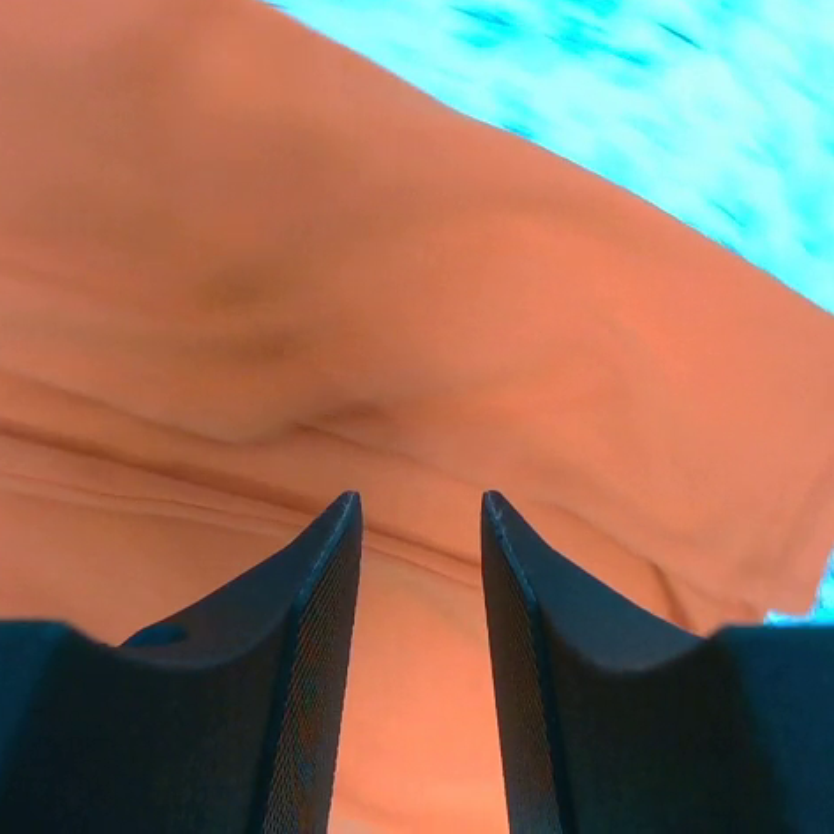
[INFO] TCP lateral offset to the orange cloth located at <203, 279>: left by 5 centimeters
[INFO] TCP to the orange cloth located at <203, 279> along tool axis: 6 centimeters
